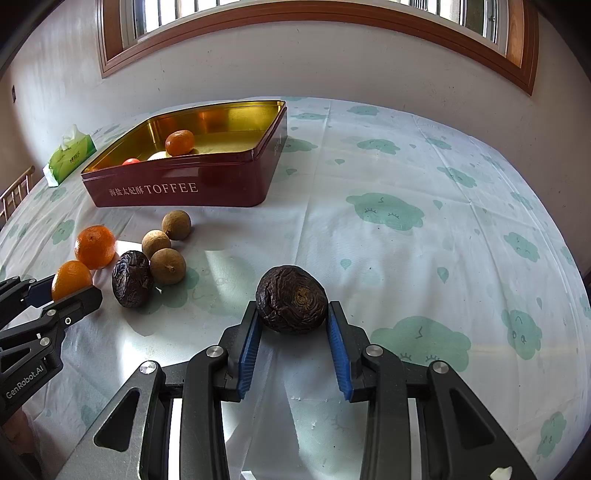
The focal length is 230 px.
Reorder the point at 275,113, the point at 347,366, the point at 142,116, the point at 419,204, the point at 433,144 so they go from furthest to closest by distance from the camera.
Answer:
the point at 142,116 → the point at 433,144 → the point at 275,113 → the point at 419,204 → the point at 347,366

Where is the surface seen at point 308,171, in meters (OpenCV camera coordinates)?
(0.014, -0.082, 0.225)

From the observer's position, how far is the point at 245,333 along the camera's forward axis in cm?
9.0

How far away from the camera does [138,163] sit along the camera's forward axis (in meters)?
0.16

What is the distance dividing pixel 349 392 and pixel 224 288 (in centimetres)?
10.1

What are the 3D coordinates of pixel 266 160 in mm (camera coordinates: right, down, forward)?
(-25, -77, 183)

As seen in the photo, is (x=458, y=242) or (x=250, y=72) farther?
(x=250, y=72)

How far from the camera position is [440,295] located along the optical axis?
133mm

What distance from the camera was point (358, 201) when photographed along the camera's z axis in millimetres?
193

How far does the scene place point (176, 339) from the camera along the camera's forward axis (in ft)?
0.38

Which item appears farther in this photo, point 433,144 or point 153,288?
point 433,144

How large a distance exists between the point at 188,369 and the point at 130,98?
1.02m

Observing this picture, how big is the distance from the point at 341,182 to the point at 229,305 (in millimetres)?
154

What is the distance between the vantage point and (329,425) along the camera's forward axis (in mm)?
88

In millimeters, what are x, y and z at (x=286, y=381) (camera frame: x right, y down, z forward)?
(-5, 67, 104)

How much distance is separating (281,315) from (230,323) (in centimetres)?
3.9

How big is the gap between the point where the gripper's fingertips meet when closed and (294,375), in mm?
37

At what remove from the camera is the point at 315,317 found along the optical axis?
0.356 feet

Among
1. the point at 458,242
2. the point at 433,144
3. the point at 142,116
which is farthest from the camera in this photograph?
the point at 142,116

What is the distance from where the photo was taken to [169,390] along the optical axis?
0.198ft

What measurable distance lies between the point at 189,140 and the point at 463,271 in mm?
334

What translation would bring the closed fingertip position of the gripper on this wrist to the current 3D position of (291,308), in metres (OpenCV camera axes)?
(-0.003, -0.009, -0.024)

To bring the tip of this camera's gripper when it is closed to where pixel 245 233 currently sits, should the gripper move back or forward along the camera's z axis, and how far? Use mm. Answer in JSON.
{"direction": "forward", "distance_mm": 40}

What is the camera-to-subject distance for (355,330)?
9.1 cm

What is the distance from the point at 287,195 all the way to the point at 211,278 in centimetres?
9.9

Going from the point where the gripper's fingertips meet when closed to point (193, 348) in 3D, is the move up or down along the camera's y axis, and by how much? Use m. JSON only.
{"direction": "down", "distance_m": 0.020}

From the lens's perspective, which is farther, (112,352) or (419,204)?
(419,204)
